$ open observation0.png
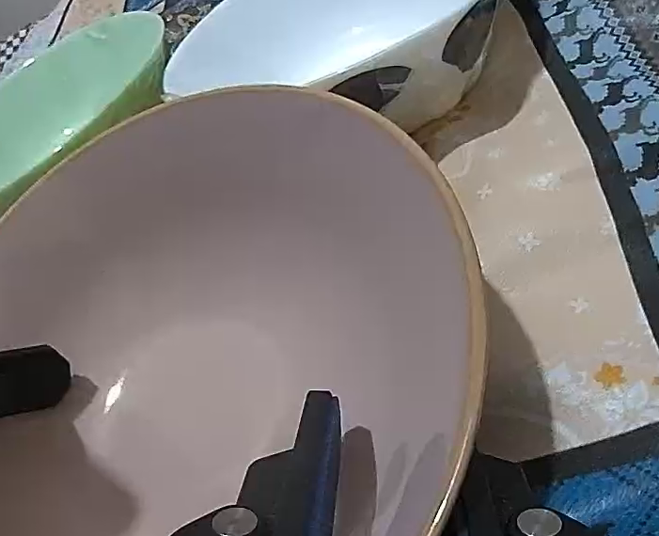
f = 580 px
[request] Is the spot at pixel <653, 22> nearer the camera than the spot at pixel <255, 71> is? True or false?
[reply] True
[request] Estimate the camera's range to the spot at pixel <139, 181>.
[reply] 17.9 centimetres
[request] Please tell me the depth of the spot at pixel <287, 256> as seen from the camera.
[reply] 16.2 centimetres
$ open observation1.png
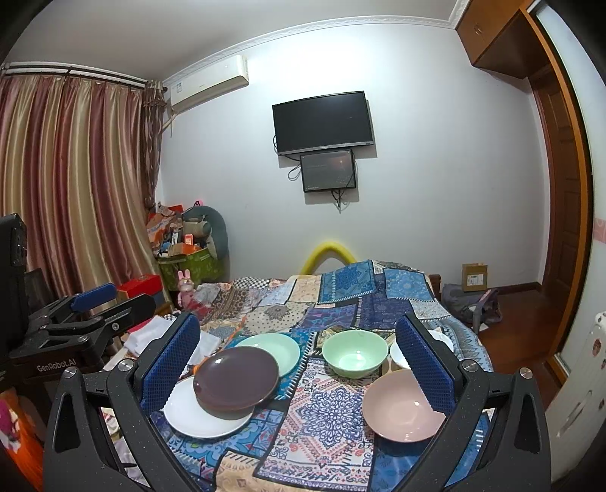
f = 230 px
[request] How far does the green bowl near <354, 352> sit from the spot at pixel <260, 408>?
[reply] 26.0 centimetres
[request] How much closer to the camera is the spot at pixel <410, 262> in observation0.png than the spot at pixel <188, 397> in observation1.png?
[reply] 27.8 centimetres
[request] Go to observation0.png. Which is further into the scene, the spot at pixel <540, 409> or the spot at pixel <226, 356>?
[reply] The spot at pixel <226, 356>
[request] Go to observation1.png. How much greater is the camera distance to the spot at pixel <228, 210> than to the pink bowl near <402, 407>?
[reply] 168.2 centimetres
